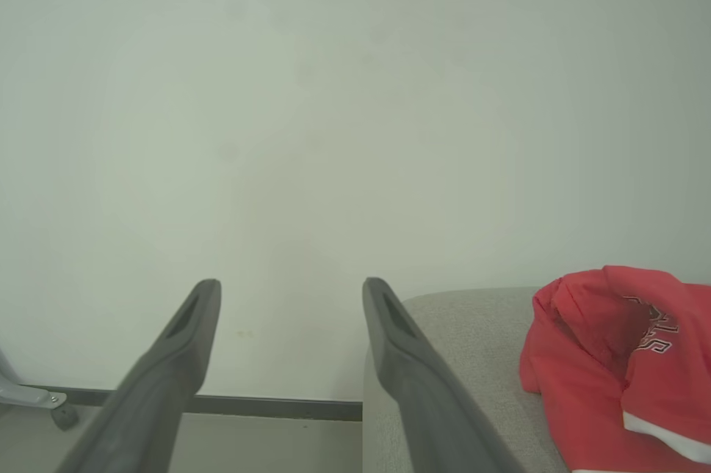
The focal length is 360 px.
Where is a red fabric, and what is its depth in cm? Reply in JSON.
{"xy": [649, 346], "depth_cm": 22.3}
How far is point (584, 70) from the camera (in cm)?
41.9
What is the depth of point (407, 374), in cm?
8.3
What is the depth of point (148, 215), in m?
0.611
